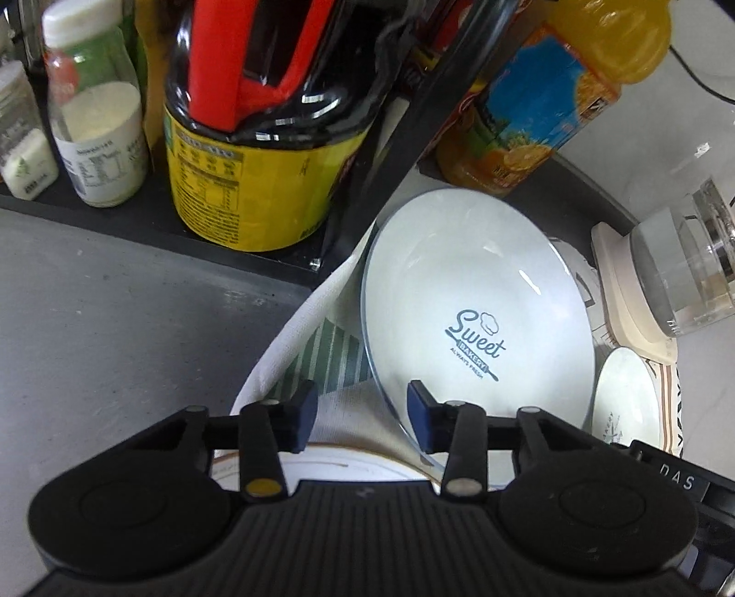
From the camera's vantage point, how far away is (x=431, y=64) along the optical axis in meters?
0.19

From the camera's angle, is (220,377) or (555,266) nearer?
(220,377)

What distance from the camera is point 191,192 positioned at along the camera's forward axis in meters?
0.14

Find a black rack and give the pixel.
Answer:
(377, 152)

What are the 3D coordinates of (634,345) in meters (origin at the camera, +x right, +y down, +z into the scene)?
(0.305, 0.045, 0.294)

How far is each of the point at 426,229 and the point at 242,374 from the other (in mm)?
147

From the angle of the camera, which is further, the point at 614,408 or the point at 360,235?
the point at 614,408

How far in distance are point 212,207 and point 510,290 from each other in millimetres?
223

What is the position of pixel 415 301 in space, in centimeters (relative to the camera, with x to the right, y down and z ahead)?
(3.4, -0.2, 22.4)

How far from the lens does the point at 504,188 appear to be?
27.0cm

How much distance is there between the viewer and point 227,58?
77 mm

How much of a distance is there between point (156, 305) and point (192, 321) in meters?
0.02

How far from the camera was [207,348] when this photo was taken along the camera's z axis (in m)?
0.17

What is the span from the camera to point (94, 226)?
0.16 meters

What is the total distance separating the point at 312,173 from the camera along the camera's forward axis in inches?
5.06

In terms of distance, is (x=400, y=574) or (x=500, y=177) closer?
(x=400, y=574)

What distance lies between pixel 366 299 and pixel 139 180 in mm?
159

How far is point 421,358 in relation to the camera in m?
0.21

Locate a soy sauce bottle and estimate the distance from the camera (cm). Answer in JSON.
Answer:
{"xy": [267, 138], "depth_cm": 10.8}

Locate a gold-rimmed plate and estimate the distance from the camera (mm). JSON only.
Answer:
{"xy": [322, 464], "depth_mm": 149}
